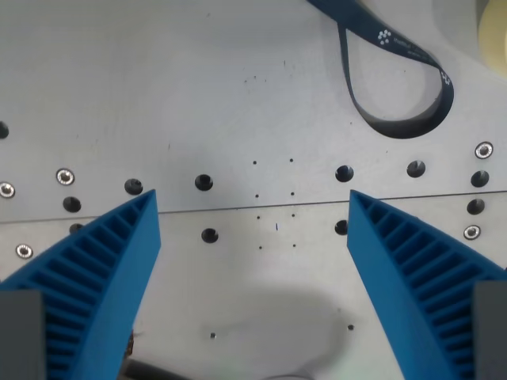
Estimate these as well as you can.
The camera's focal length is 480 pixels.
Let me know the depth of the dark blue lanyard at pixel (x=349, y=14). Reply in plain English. Approximately 40.0 centimetres.
